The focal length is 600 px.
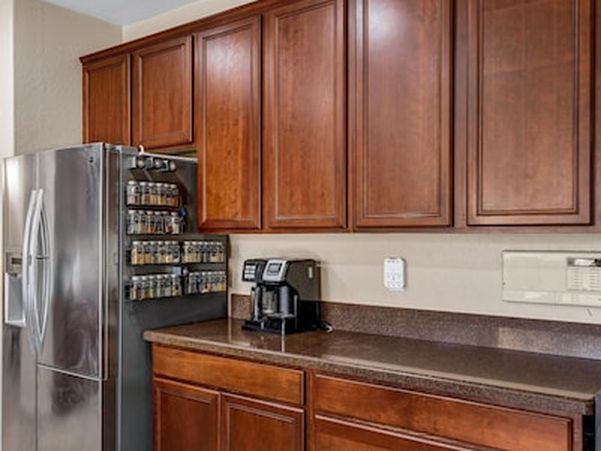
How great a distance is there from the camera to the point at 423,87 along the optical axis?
2.36 metres

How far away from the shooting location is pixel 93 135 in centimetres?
356

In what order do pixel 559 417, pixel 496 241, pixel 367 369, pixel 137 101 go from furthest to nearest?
pixel 137 101, pixel 496 241, pixel 367 369, pixel 559 417

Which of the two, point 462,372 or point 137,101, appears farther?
point 137,101

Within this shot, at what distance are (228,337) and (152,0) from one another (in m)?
2.09

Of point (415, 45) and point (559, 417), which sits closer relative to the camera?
point (559, 417)

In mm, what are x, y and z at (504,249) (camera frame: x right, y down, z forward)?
(814, 99, 2511)

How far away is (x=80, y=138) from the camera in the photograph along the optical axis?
3.62 metres

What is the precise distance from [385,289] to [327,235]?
40cm

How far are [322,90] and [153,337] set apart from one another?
136 cm

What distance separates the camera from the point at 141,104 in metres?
3.27

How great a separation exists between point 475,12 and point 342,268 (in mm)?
1255

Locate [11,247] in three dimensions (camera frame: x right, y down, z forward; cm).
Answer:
(-153, 12, 304)

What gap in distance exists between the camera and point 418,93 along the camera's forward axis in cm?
237

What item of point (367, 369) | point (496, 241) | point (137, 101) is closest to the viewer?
point (367, 369)

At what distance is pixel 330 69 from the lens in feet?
8.49

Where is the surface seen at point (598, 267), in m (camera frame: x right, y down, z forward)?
(1.08, 0.16, 2.31)

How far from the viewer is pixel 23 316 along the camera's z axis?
2960mm

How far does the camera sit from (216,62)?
2953 millimetres

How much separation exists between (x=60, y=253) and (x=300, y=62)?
1.44 metres

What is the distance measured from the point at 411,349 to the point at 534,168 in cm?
82

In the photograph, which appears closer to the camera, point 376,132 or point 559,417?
point 559,417

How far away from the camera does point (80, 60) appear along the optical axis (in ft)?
11.8
